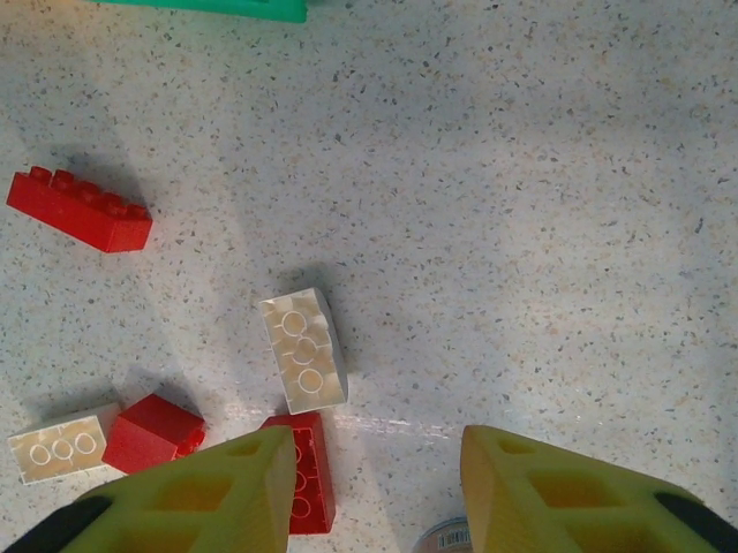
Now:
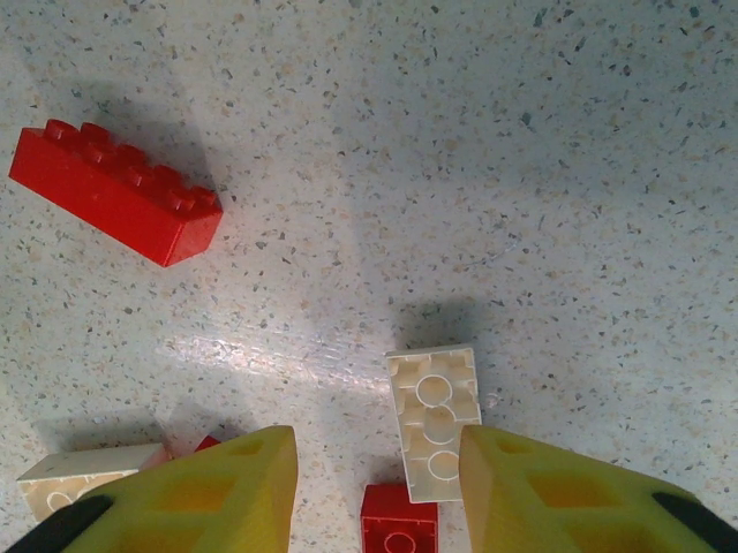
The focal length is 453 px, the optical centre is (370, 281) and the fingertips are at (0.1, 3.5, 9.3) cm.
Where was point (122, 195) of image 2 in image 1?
[78, 208]
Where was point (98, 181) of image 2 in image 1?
[63, 200]
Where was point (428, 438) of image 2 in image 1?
[296, 361]
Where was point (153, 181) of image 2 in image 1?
[100, 198]
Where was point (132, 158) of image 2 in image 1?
[87, 188]
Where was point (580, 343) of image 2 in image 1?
[403, 287]
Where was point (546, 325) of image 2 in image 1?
[376, 276]
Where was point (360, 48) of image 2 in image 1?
[230, 106]
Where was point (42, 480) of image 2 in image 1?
[26, 435]
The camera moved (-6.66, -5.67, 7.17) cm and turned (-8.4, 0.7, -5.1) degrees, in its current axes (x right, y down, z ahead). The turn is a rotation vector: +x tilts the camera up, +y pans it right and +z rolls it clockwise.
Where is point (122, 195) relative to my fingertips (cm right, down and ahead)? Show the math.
Match in image 1: (78, 208)
Lens distortion: small
Corrected for the turn = (78, 208) rotated by (8.4, -0.7, 5.1) degrees = (69, 109)
Shift in y = 109 - 195 = -86 px
Pixels from centre = 109 - 281 = -172 px
Depth = (focal length · move down - pixels from centre · move ahead) / shift = (453 · (-5.67) - (-172) · 7.17) / (-86) = (-2568.51 - (-1233.24)) / (-86) = -1335.27 / (-86) = 15.5 cm
Right of the camera = (x - centre x) · depth / focal length = (122 - 370) · 15.5 / 453 = -8.5 cm
Down from the camera = (y - centre y) · depth / focal length = (195 - 281) · 15.5 / 453 = -2.9 cm
Offset = (right, down, depth) - fingertips = (-8.5, -2.9, 15.5) - (0.1, 3.5, 9.3) = (-8.6, -6.4, 6.2) cm
Is that point where the fingertips would close? no
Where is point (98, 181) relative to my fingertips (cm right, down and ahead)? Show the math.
Match in image 1: (63, 200)
Lens distortion: small
Corrected for the turn = (63, 200) rotated by (8.4, -0.7, 5.1) degrees = (53, 99)
Shift in y = 99 - 181 = -82 px
Pixels from centre = 99 - 281 = -182 px
Depth = (focal length · move down - pixels from centre · move ahead) / shift = (453 · (-5.67) - (-182) · 7.17) / (-82) = (-2568.51 - (-1304.94)) / (-82) = -1263.57 / (-82) = 15.4 cm
Right of the camera = (x - centre x) · depth / focal length = (98 - 370) · 15.4 / 453 = -9.2 cm
Down from the camera = (y - centre y) · depth / focal length = (181 - 281) · 15.4 / 453 = -3.4 cm
Offset = (right, down, depth) - fingertips = (-9.2, -3.4, 15.4) - (0.1, 3.5, 9.3) = (-9.3, -6.9, 6.1) cm
Is that point where the fingertips would close? no
